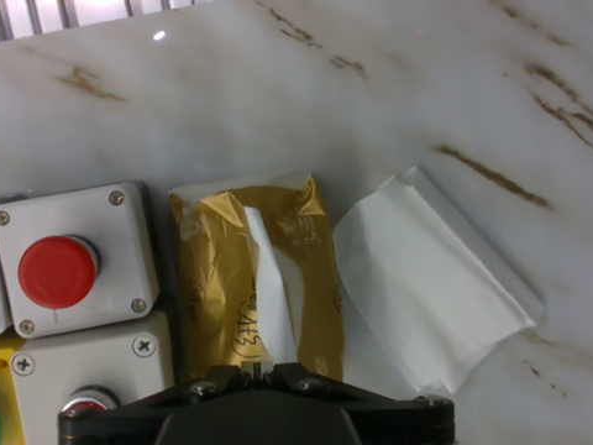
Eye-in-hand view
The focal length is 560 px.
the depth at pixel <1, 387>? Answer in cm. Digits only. 28.1
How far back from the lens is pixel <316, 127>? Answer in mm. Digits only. 357
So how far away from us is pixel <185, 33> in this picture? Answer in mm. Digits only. 341
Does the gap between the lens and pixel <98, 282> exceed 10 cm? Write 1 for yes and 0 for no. 1
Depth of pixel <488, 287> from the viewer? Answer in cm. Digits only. 36.3
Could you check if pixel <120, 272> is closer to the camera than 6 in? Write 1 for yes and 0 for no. 0
